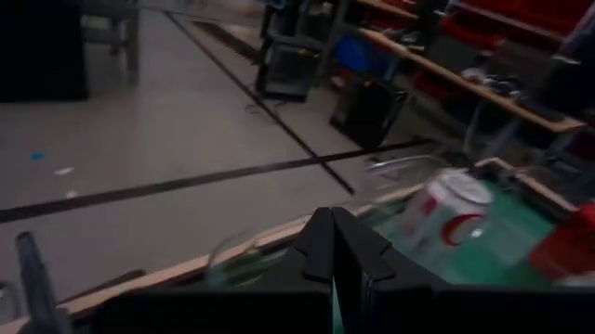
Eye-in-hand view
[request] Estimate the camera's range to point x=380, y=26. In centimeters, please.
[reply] 359.0 centimeters
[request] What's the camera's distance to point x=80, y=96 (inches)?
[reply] 76.6 inches
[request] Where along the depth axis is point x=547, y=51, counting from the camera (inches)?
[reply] 111.5 inches
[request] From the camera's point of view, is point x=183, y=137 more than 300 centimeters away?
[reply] No
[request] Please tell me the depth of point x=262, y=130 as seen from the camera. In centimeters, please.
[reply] 235.2 centimeters
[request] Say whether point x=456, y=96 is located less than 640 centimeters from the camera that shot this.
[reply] Yes
